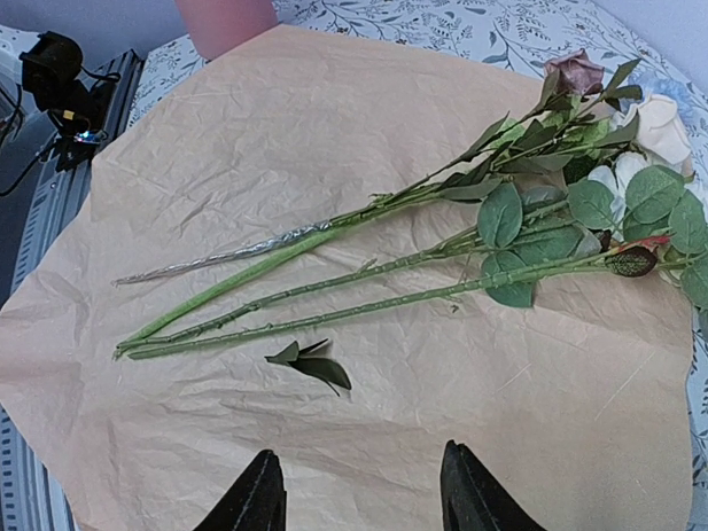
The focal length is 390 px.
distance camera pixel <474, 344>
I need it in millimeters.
232 mm
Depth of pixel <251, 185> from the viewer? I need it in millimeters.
319 mm
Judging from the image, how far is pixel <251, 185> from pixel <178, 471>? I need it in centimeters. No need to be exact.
23 cm
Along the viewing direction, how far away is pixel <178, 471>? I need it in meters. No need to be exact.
0.19 m
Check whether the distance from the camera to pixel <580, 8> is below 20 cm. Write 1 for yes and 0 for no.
0
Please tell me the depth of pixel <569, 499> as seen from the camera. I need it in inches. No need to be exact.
6 in
